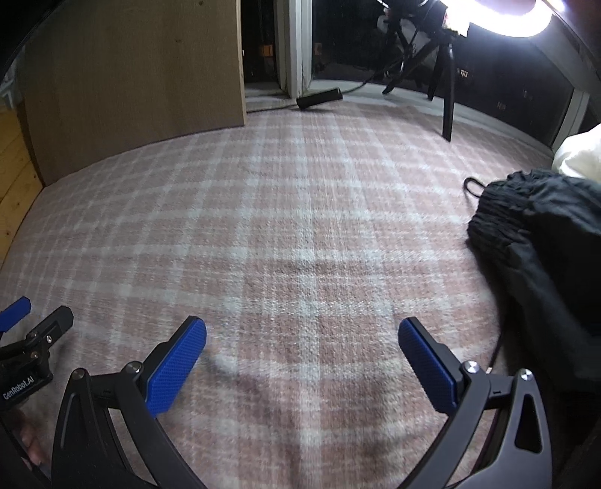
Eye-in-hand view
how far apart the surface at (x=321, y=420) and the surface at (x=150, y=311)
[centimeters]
13.5cm
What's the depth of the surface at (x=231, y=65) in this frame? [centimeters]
22.0cm
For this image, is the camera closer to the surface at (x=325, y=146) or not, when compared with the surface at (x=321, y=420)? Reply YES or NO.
NO
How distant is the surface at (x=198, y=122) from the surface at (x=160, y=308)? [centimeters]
26.3cm
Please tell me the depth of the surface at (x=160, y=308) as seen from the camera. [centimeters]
13.9cm
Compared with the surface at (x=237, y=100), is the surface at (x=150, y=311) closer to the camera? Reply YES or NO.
YES
